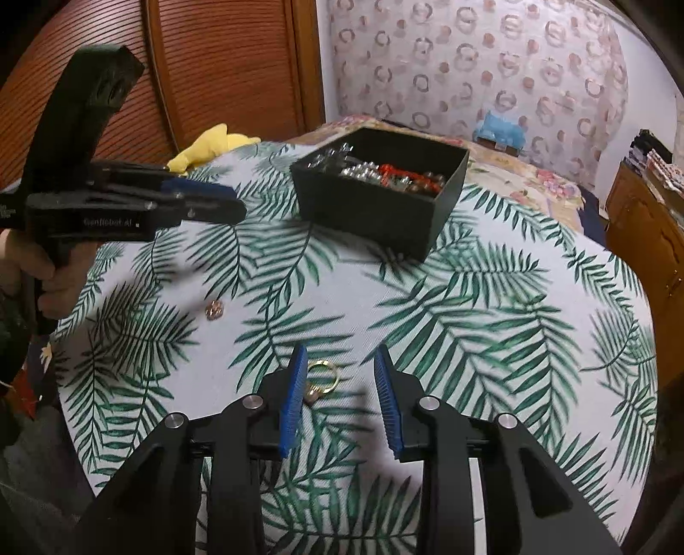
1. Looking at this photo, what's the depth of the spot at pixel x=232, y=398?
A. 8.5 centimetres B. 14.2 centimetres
B.
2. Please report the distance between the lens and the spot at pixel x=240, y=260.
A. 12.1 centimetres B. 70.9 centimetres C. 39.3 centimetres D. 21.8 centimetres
D.
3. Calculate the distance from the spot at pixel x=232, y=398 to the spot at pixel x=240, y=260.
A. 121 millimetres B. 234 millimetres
A.
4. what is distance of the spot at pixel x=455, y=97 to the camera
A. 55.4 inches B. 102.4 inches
A.
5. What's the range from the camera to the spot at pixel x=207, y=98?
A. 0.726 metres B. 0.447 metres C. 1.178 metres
A.
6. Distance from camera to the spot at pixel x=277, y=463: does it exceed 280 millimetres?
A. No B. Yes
A.
